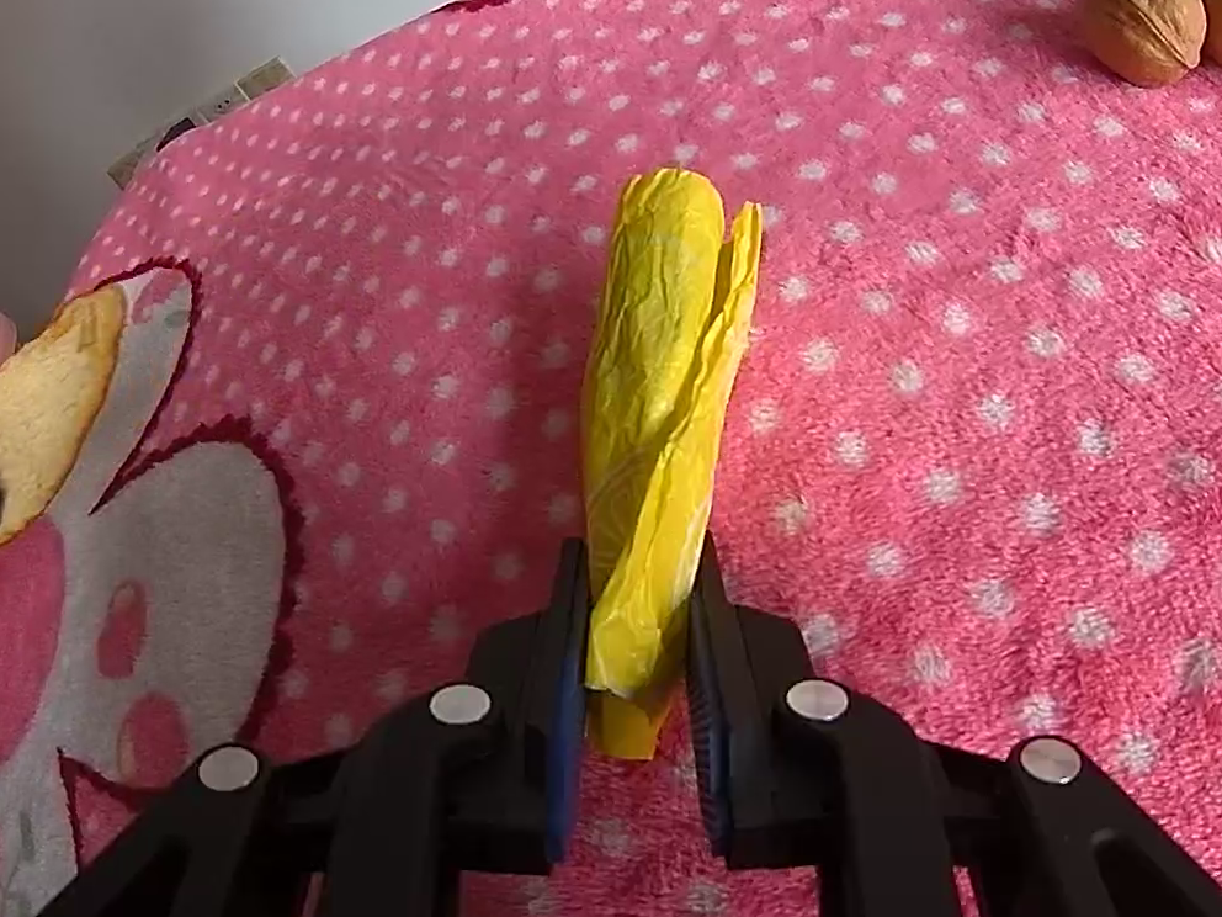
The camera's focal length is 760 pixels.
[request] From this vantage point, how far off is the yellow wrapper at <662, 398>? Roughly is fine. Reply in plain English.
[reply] It's roughly 4 inches from the lens.
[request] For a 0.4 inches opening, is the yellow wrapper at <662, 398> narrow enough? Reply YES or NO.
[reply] NO
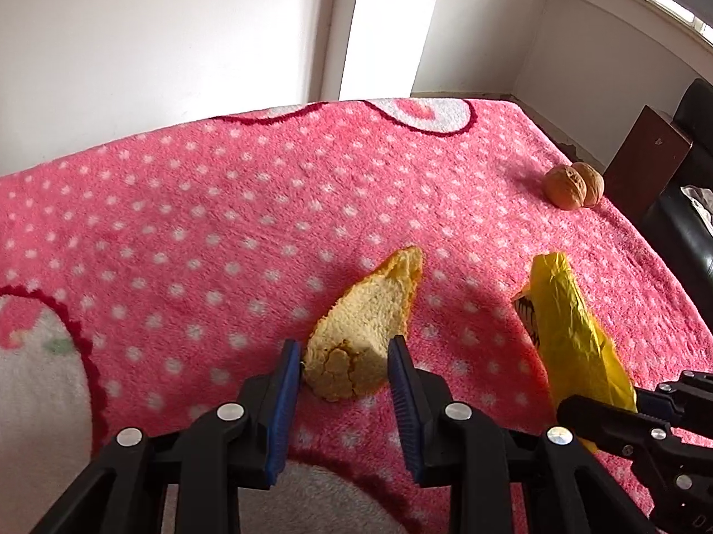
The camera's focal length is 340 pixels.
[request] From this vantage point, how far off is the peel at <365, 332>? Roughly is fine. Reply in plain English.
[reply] It's roughly 5 inches from the lens.
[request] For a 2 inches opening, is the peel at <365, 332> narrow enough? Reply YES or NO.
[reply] YES
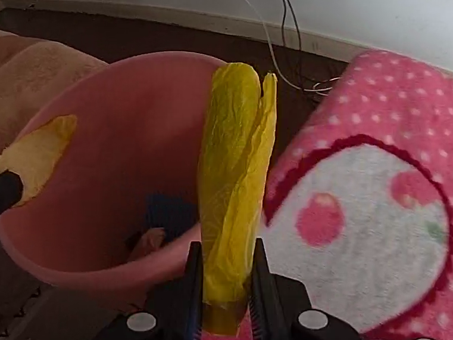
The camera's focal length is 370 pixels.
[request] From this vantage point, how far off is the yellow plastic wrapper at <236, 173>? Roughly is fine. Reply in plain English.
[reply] It's roughly 4 inches from the lens.
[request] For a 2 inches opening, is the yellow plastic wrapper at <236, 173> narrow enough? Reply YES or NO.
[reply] YES
